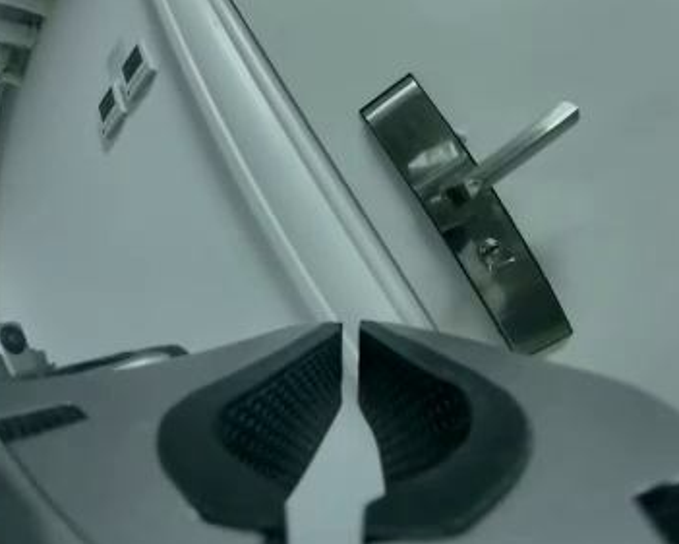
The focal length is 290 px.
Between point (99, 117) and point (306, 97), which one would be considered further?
point (99, 117)

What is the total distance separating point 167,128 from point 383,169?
1.166 feet

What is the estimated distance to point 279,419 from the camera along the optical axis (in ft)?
0.271

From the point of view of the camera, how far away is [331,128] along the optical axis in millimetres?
294

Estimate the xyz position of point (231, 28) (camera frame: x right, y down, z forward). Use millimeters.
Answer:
(-157, -321, 292)

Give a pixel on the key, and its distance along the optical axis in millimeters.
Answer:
[496,256], 273 millimeters

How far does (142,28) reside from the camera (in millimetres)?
348

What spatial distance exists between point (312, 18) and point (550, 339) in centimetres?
45.7

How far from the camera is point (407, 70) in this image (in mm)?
244

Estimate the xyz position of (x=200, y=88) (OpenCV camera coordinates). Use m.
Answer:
(-0.190, -0.230, 0.310)

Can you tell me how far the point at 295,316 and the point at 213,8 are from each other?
455 millimetres

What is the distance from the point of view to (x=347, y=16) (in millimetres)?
241

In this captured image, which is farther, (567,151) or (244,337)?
(244,337)

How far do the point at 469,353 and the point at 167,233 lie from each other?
0.491 metres

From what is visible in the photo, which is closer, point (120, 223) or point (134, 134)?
point (134, 134)

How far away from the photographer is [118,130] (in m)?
0.435

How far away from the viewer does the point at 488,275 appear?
0.929ft

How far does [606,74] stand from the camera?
6.97 inches
